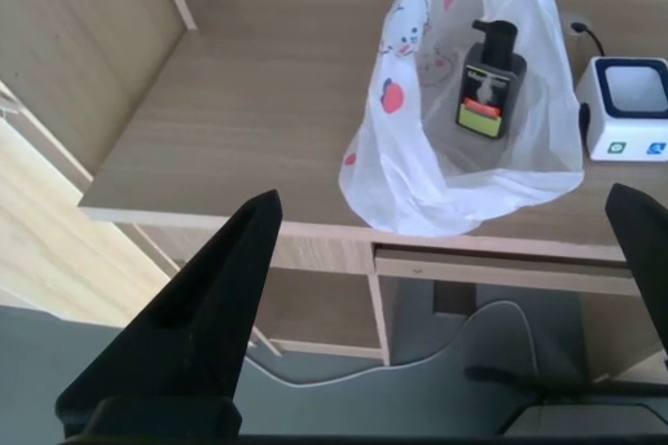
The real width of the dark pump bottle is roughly 0.064 m.
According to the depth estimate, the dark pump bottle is 0.450 m from the camera.
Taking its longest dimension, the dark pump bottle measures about 0.132 m.
